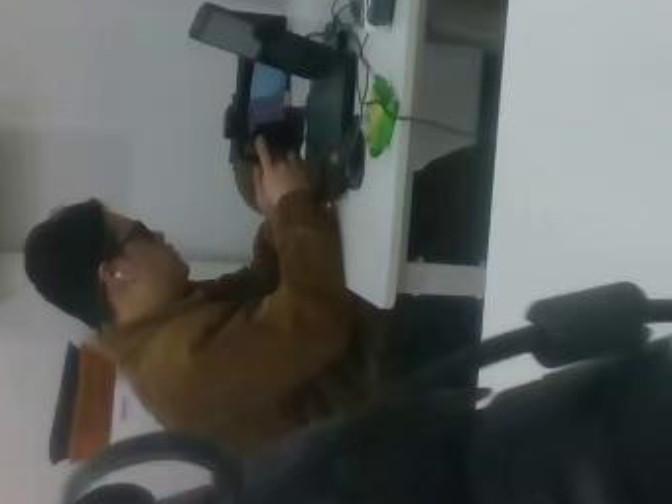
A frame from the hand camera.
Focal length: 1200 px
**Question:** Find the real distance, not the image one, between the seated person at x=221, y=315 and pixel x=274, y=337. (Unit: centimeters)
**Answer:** 12

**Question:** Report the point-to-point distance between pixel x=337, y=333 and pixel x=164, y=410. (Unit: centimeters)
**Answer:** 35

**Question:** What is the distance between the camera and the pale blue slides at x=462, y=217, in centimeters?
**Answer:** no pale blue slides in this image

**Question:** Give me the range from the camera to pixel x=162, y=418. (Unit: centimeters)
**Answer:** 221

